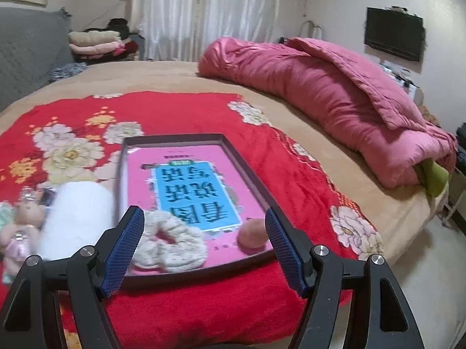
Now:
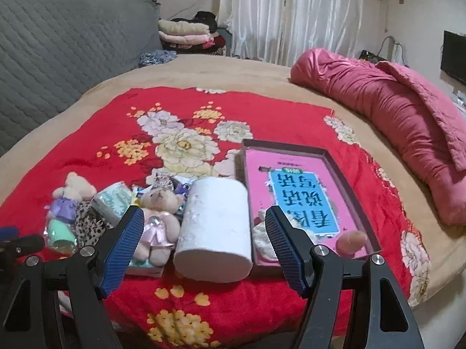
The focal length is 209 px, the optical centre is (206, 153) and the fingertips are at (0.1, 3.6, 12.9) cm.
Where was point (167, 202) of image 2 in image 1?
[27, 214]
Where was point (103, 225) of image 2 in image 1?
out of view
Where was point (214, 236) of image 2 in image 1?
[58, 245]
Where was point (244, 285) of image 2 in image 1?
[120, 299]
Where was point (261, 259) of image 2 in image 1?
[134, 268]
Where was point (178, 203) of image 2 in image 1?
[42, 215]
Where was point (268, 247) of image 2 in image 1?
[137, 254]
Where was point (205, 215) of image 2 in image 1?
[54, 223]
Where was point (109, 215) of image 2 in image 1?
out of view
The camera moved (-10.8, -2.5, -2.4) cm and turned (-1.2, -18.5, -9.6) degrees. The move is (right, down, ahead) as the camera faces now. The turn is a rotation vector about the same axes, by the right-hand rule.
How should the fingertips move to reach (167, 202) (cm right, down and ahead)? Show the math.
In image 1: (27, 214)
Lens distortion: too large to triangulate
Depth ≈ 25.9 cm
Right of the camera ≈ -5.0 cm
Down from the camera ≈ 6.2 cm
From the fingertips = (right, down, depth) − fingertips = (-5.0, 6.2, 25.9) − (0.1, 3.6, 12.9) = (-5.1, 2.6, 13.0) cm
Is that point where the fingertips would close? no
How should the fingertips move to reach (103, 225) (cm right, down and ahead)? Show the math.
In image 1: out of view, so can't triangulate
Depth ≈ 25.7 cm
Right of the camera ≈ -14.6 cm
Down from the camera ≈ 10.2 cm
From the fingertips = (right, down, depth) − fingertips = (-14.6, 10.2, 25.7) − (0.1, 3.6, 12.9) = (-14.7, 6.6, 12.8) cm
Is that point where the fingertips would close? no
